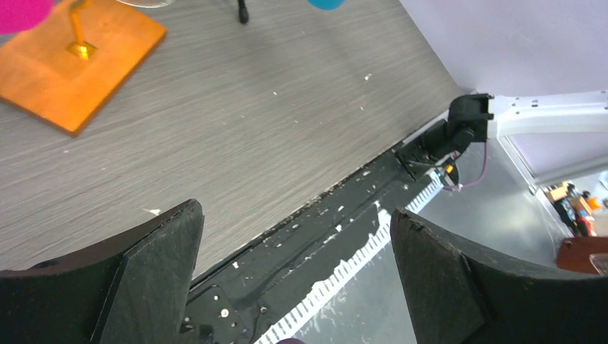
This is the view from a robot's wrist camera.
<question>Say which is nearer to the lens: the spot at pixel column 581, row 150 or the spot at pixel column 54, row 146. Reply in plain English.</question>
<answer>The spot at pixel column 54, row 146 is nearer.</answer>
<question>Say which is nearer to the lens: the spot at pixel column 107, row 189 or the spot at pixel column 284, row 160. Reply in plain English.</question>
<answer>The spot at pixel column 107, row 189 is nearer.</answer>
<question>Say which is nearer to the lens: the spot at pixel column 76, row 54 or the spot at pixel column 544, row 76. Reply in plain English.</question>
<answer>The spot at pixel column 76, row 54 is nearer.</answer>
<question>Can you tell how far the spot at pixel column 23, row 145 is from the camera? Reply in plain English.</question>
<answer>Estimated at 36.0 centimetres.</answer>
